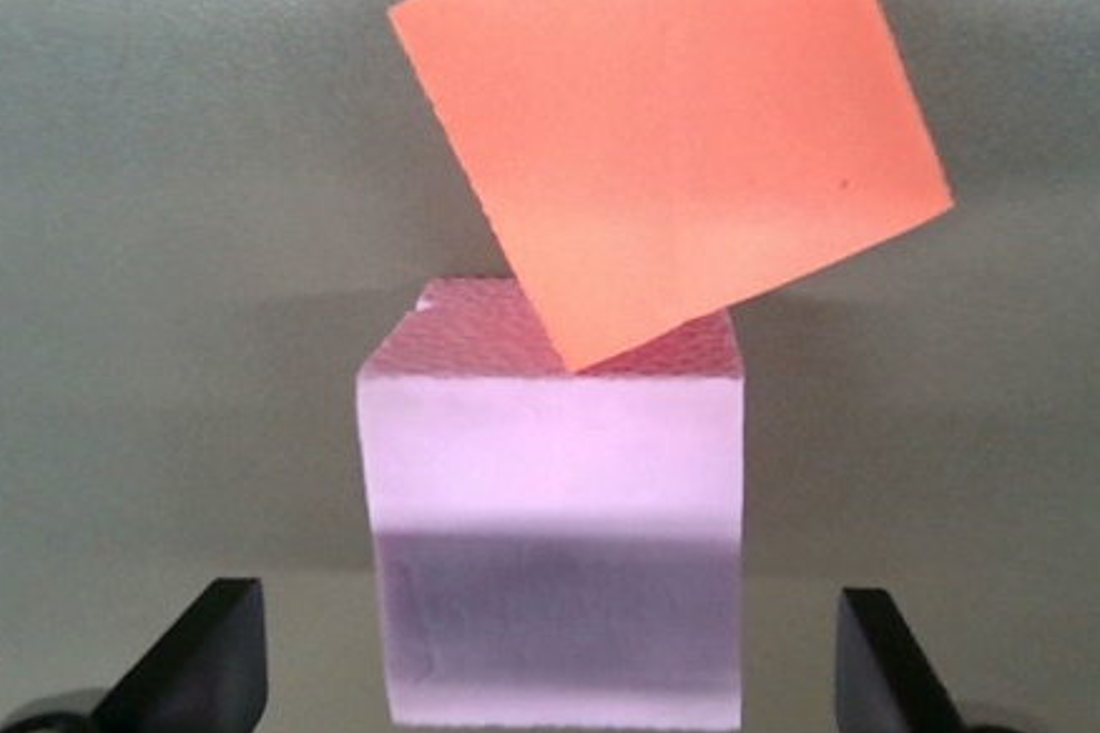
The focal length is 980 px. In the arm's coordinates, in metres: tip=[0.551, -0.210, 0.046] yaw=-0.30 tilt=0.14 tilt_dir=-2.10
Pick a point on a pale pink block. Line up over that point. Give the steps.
Pale pink block: pixel (558, 508)
Going straight down, the gripper lands at: (552, 634)
Gap right in the picture: about 0.003 m
Gap up in the picture: about 0.027 m
Picture right, in the arm's axes = (cos(yaw), sin(yaw)) = (cos(-0.30), sin(-0.30)) = (0.955, -0.296)
Picture up, in the arm's axes = (-sin(yaw), cos(yaw)) = (0.296, 0.955)
Move = gap right * picture right + gap up * picture up = 0.003 * (0.955, -0.296) + 0.027 * (0.296, 0.955) = (0.011, 0.025) m
New position = tip + move = (0.551, -0.210) + (0.011, 0.025) = (0.562, -0.185) m
Distance to move = sqrt(0.011^2 + 0.025^2) = 0.027 m
Already lined up (within 0.02 m)? 0.027 >= 0.02, so no
